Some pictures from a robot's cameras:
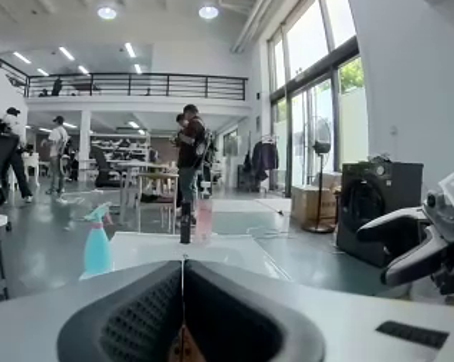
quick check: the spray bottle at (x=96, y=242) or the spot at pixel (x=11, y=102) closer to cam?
The spray bottle at (x=96, y=242).
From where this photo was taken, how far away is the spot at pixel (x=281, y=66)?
567 cm.
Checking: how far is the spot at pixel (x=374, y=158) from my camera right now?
196 cm.
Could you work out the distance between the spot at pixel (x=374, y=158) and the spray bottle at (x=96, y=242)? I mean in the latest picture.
231 cm.
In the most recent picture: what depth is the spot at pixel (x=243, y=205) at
434 cm.
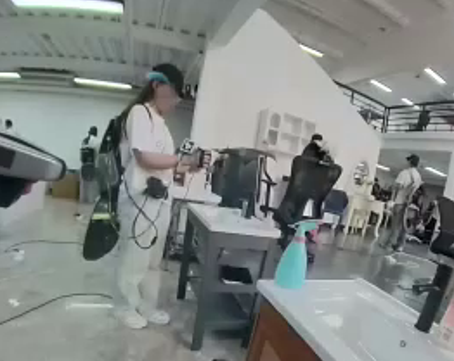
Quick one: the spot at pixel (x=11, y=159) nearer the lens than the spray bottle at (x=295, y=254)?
Yes.
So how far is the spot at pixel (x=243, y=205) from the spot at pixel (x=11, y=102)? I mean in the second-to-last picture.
563 cm.
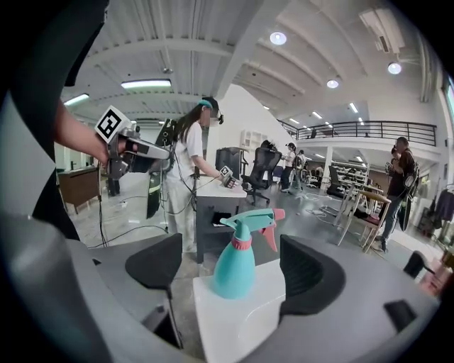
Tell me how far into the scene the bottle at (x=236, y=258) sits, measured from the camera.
16 cm.
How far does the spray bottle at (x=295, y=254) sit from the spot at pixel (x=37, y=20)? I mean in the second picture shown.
463 cm.
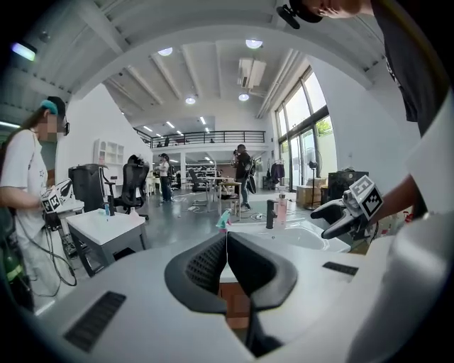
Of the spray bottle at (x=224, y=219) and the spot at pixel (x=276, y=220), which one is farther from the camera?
The spot at pixel (x=276, y=220).
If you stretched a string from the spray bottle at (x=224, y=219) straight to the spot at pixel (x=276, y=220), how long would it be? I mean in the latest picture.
44 cm.
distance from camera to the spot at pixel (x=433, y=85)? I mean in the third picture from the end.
773 cm.
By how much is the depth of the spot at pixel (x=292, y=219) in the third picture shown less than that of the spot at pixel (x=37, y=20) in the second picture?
156 cm.
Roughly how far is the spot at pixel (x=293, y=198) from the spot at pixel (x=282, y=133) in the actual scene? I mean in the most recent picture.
377 cm.
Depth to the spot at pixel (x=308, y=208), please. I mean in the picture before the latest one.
205 cm.
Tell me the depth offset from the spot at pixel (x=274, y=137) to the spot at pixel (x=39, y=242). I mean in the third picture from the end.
-182 cm.
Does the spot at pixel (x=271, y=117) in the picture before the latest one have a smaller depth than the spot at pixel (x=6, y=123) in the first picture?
No.
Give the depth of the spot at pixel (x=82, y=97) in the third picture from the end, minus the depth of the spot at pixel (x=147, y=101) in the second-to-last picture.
270 cm.
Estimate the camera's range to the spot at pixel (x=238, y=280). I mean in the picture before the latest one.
16 cm.
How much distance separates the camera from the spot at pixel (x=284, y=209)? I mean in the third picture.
195 cm.
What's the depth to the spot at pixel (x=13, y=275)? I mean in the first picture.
103 cm.
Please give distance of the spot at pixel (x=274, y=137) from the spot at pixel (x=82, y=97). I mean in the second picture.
433 cm.
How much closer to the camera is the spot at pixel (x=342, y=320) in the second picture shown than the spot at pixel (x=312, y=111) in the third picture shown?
454 cm.
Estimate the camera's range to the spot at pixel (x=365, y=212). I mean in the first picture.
194 cm.
